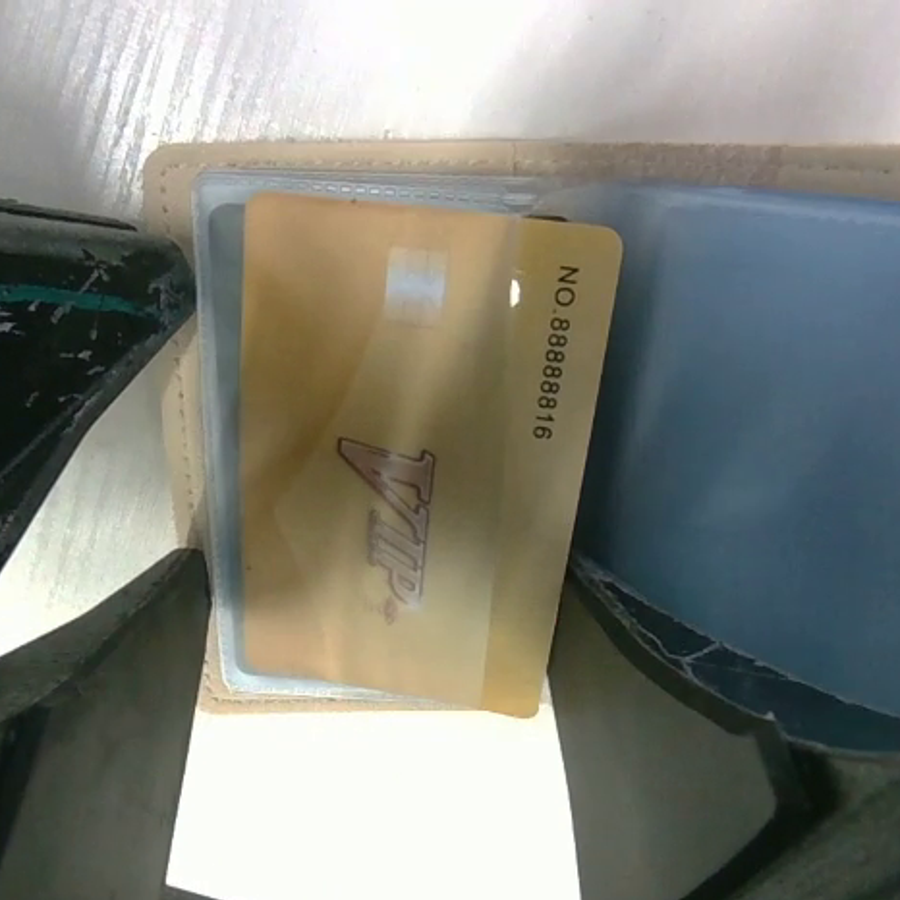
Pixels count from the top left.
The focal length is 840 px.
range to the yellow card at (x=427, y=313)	0.12 meters
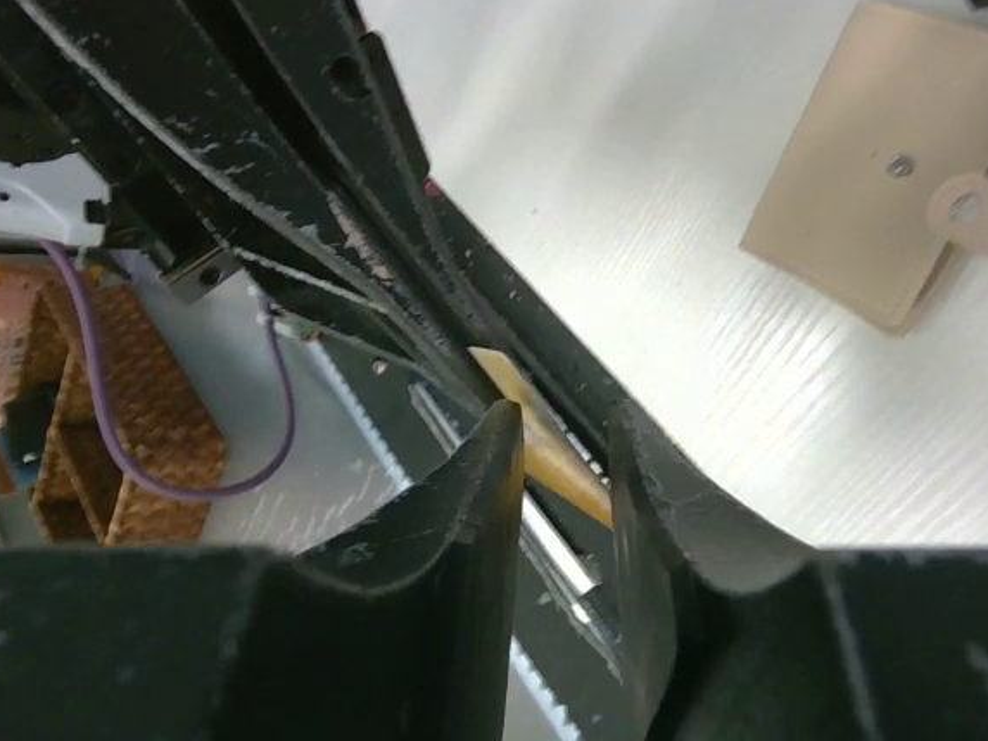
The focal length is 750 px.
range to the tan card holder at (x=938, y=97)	0.26 meters
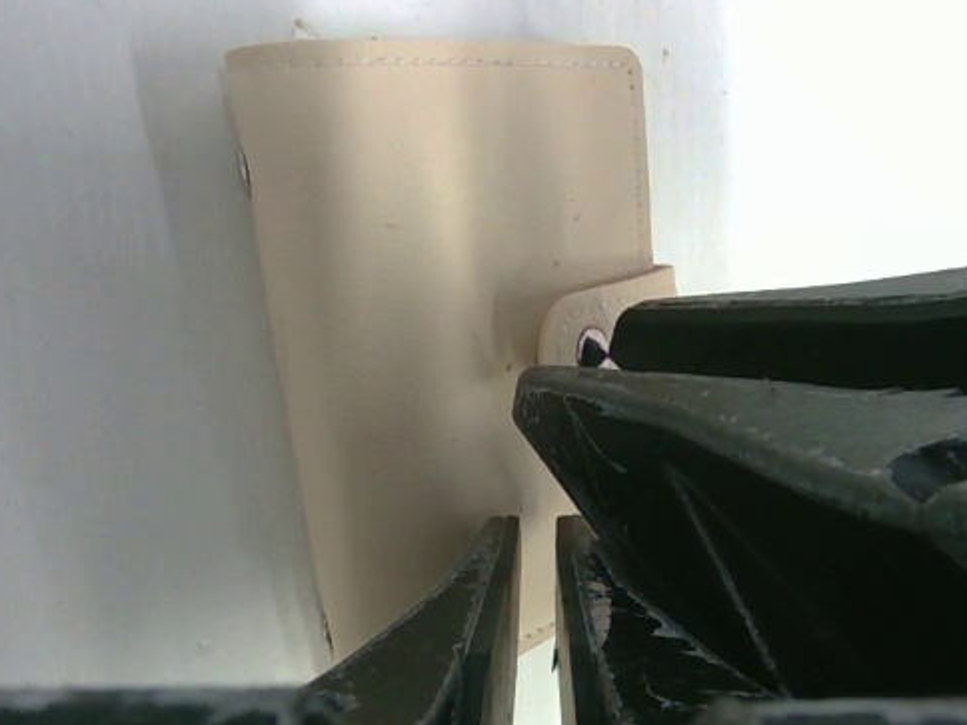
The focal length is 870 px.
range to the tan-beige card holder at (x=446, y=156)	0.13 meters
